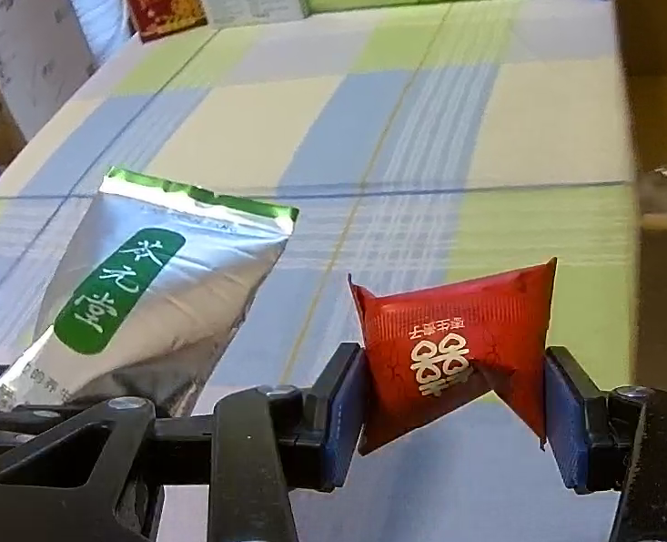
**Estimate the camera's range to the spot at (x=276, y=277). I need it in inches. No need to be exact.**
It's 18 inches away.

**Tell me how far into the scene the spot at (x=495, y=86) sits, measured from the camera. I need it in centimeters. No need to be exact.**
Roughly 54 centimeters.

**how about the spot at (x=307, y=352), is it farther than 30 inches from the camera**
No.

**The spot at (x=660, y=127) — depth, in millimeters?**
441 millimeters, roughly.

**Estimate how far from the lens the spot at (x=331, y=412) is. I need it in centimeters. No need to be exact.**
11 centimeters.

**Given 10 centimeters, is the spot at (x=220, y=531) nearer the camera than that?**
Yes.

